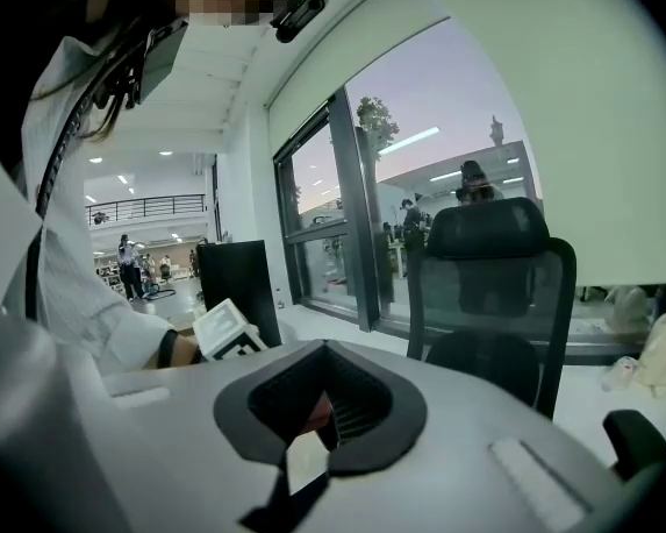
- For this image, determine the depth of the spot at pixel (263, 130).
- Approx. 1.46 meters.
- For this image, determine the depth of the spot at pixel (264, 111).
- Approx. 1.44 meters.
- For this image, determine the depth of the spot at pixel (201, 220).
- Approx. 6.15 meters.
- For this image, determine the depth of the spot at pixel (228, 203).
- Approx. 2.31 meters.
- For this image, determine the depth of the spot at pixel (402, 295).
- Approx. 1.01 meters.
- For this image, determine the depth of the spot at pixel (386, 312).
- Approx. 1.10 meters.
